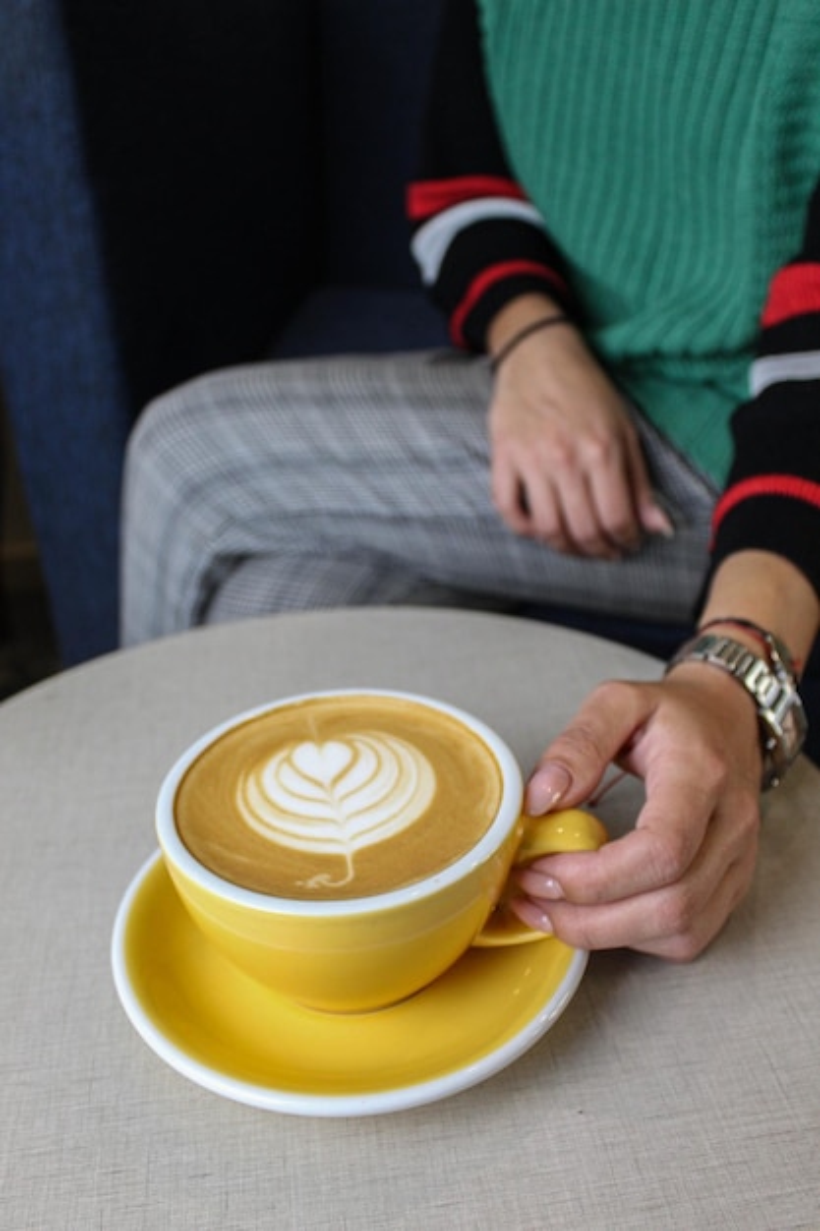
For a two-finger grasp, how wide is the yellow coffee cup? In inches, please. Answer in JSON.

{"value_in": 4.2}

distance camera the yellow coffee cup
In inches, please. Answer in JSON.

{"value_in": 23.4}

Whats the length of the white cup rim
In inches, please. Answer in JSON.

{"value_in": 4.6}

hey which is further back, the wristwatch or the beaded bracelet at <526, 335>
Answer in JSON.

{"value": "beaded bracelet"}

